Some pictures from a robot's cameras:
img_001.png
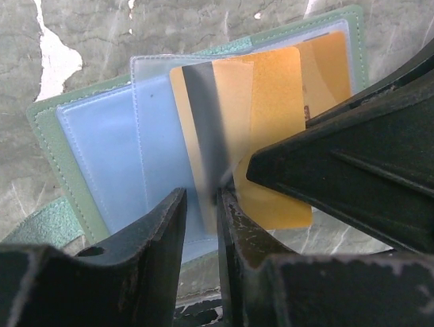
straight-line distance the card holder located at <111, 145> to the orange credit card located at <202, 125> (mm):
42
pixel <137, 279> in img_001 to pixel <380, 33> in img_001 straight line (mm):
170
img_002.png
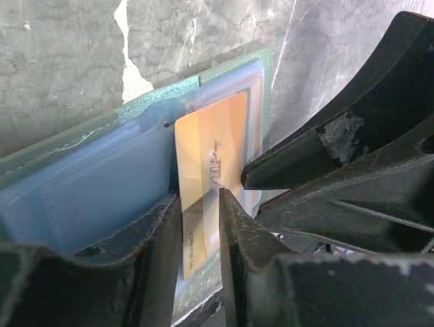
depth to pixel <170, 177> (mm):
141
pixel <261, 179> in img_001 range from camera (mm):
134
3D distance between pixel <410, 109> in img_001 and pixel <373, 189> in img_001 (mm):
32
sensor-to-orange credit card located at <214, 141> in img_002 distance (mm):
152
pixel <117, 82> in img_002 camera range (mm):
114
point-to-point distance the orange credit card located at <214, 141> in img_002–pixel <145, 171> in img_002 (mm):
39
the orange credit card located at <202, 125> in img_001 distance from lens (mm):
138
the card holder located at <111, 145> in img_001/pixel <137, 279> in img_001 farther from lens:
card holder located at <111, 145> in img_001
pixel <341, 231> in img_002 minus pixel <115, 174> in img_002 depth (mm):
38
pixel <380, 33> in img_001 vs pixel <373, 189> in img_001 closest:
pixel <373, 189> in img_001
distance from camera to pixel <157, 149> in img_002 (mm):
131
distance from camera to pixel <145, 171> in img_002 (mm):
128
